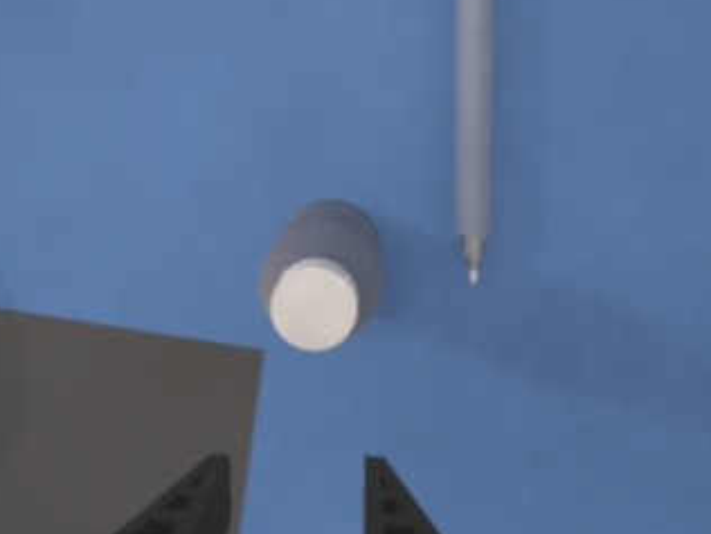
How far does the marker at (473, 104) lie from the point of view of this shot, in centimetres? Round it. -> It's roughly 31 centimetres from the lens.
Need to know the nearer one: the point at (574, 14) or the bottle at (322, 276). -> It's the bottle at (322, 276).
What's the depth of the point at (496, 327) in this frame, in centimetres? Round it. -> Estimated at 35 centimetres.
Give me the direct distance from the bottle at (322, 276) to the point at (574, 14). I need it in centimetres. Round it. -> It's about 17 centimetres.
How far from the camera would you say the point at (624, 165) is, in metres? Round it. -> Depth: 0.33 metres.
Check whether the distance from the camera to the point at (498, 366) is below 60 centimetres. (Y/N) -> Y.
